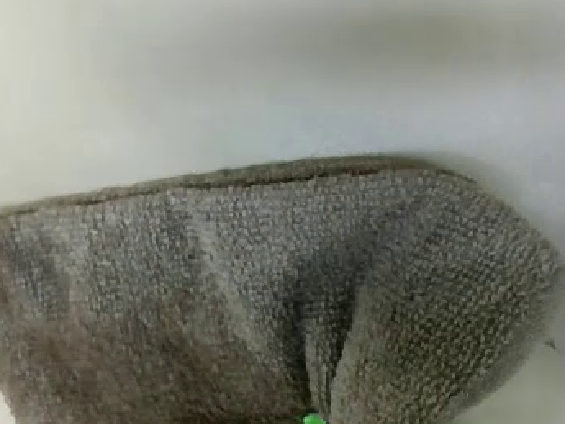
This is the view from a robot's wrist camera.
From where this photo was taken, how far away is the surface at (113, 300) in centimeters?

The surface at (113, 300) is at a depth of 15 centimetres.

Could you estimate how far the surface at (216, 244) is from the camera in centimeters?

Along the camera's viewing axis, the surface at (216, 244) is 14 centimetres out.

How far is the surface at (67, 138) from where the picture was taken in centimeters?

The scene depth at the surface at (67, 138) is 16 centimetres.

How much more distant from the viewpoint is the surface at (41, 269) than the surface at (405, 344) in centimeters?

The offset in depth of the surface at (41, 269) relative to the surface at (405, 344) is 3 centimetres.

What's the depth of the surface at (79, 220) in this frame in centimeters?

The camera is separated from the surface at (79, 220) by 15 centimetres.

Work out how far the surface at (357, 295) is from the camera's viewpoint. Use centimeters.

The surface at (357, 295) appears at a camera distance of 13 centimetres.

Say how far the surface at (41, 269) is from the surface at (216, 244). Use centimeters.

The 3D distance between the surface at (41, 269) and the surface at (216, 244) comes to 5 centimetres.

